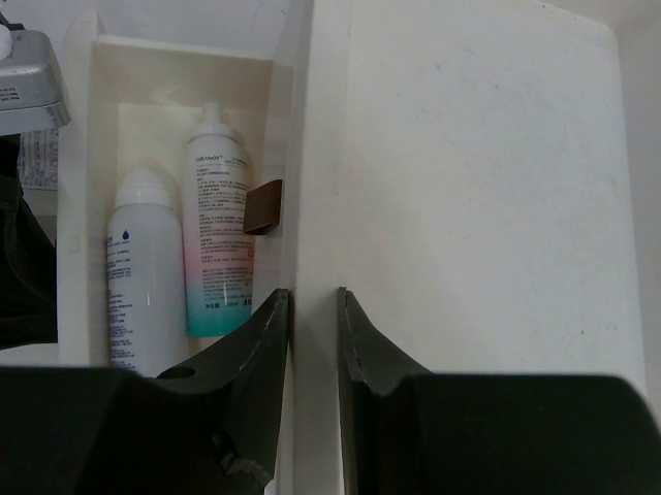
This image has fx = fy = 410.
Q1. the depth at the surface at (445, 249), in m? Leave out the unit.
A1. 0.18

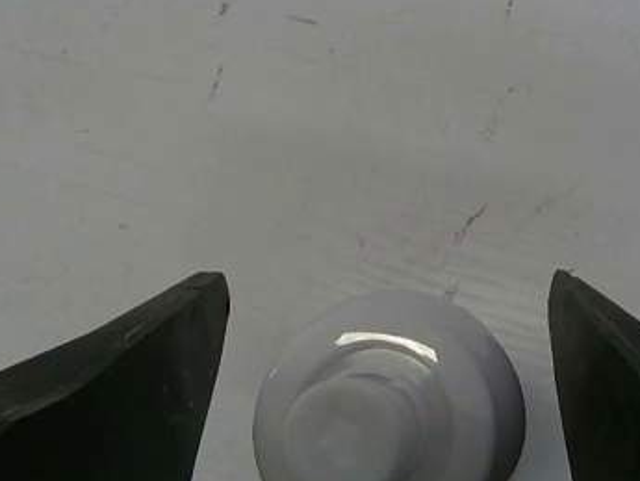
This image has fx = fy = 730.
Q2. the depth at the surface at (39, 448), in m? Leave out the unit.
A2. 0.08

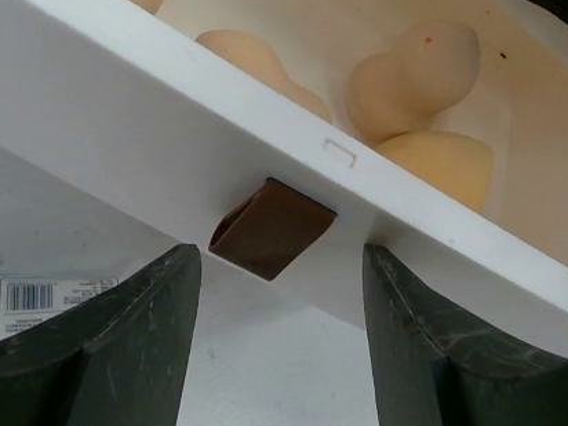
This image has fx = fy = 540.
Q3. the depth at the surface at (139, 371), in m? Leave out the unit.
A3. 0.10

